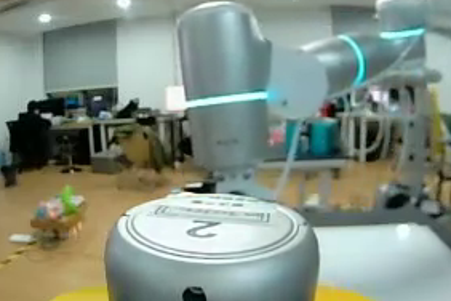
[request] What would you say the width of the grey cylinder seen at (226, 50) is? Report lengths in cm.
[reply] 9.2 cm
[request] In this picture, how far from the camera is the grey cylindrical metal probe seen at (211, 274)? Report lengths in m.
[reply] 0.059 m
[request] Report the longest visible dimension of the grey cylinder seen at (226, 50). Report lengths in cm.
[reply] 19.4 cm
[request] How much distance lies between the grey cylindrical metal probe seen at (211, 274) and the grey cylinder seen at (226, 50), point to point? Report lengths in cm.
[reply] 32.6 cm
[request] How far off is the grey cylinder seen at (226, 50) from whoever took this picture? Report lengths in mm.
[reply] 360 mm
